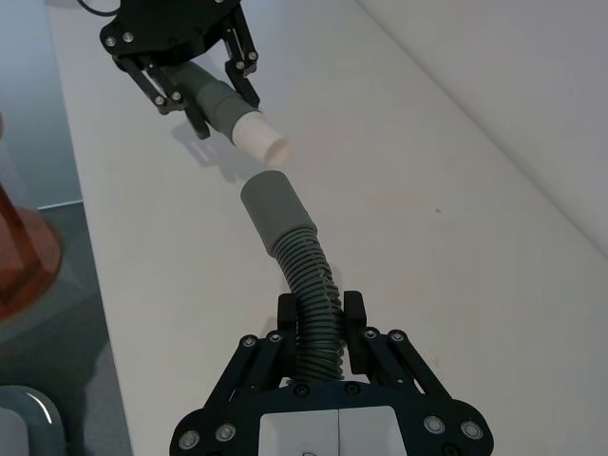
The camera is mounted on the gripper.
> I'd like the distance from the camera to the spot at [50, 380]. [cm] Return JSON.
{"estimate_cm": 87.9}
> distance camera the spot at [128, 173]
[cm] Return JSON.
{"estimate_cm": 35.4}
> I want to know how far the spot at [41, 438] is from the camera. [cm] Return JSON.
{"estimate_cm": 75.1}
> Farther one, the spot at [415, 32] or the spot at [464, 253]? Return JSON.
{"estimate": "spot at [415, 32]"}
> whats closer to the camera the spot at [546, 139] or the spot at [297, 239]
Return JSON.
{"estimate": "spot at [297, 239]"}
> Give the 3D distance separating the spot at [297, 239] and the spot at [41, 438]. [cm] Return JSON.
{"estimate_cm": 89.7}
